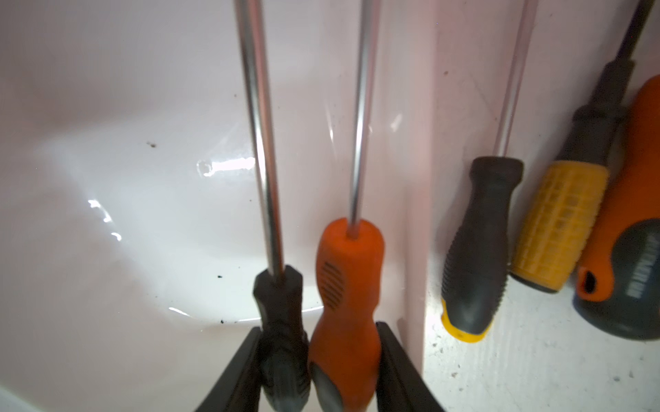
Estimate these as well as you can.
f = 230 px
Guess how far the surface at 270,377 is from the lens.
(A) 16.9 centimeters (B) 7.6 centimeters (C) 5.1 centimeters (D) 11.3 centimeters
B
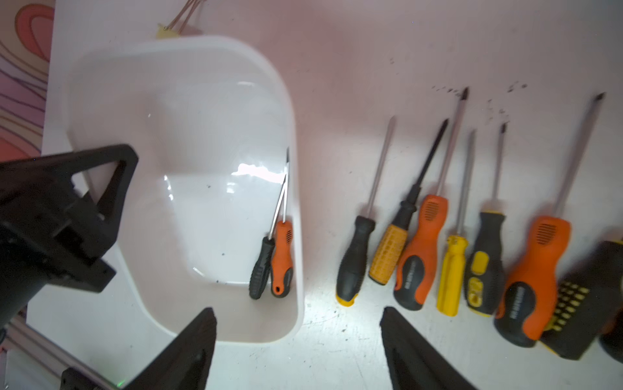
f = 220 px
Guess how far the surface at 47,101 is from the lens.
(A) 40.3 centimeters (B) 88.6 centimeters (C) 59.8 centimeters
A
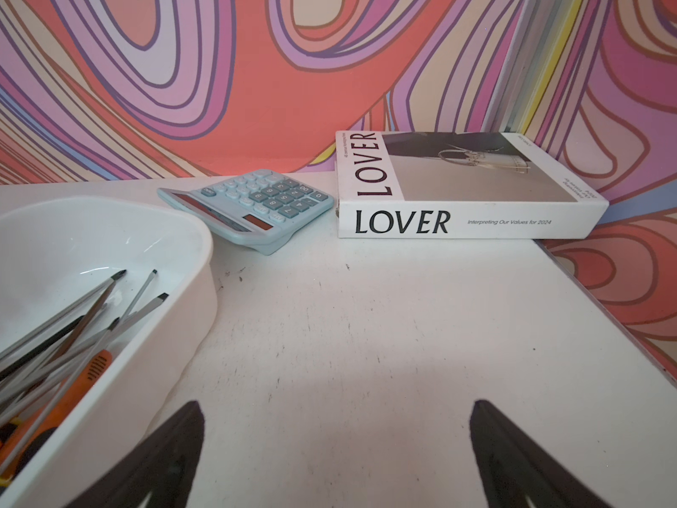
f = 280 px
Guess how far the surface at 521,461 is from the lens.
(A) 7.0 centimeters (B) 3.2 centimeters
A
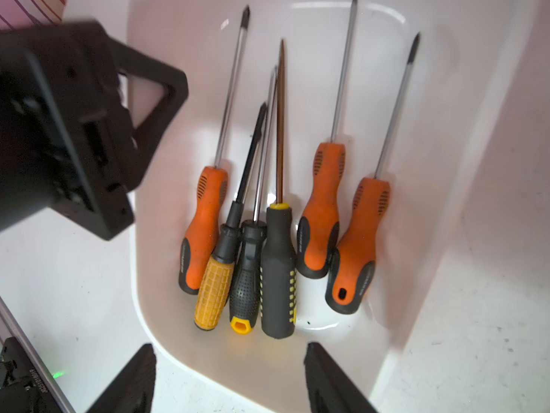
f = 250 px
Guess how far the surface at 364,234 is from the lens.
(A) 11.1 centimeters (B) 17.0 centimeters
B
